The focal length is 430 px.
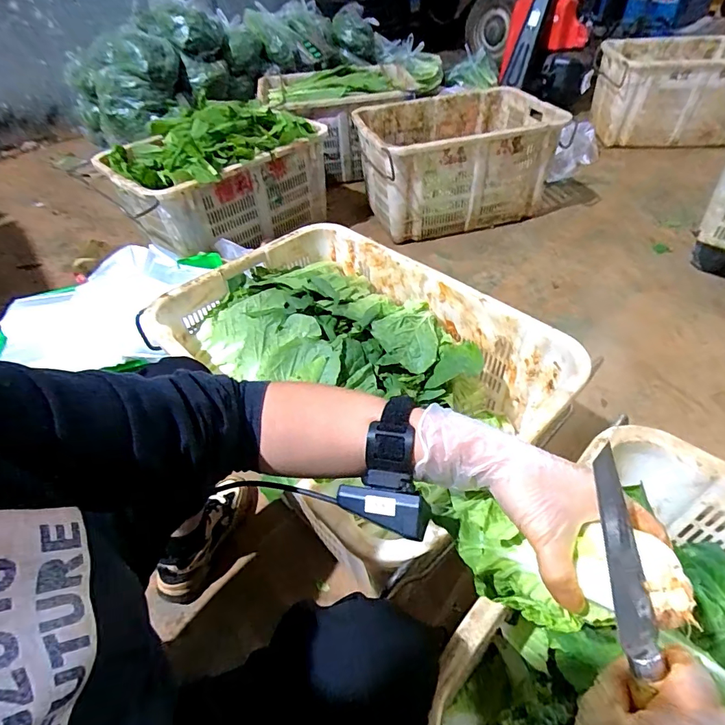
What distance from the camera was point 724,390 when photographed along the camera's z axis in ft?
3.444

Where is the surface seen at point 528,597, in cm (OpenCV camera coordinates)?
(12.0, 17.0, 31.0)

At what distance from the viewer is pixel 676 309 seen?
126.4 cm

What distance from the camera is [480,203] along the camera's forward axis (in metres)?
1.576

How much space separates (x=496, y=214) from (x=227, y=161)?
991 millimetres

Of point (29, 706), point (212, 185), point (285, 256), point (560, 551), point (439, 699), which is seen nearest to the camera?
point (29, 706)

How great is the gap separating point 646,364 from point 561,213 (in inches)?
33.08

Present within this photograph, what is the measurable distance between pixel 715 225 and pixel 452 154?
78.8 cm

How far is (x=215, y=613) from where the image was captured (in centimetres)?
77.8

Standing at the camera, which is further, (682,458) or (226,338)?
(226,338)

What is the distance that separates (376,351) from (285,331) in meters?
0.179

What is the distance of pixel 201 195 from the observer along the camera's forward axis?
1.279 m

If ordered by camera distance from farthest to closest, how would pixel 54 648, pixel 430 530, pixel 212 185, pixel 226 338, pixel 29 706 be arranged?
pixel 212 185, pixel 226 338, pixel 430 530, pixel 54 648, pixel 29 706

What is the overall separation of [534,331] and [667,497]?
0.302 m

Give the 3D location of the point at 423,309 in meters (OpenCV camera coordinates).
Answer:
(0.112, -0.098, 0.785)

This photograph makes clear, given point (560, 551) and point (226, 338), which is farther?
point (226, 338)

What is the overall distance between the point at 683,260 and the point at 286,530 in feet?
4.954

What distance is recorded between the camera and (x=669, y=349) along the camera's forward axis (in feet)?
3.776

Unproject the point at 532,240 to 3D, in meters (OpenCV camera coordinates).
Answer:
(0.621, -0.448, 1.567)

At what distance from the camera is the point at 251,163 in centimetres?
131.0

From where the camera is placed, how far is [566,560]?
265 mm

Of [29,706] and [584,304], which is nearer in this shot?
[29,706]

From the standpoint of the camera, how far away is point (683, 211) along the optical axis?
1.585 meters
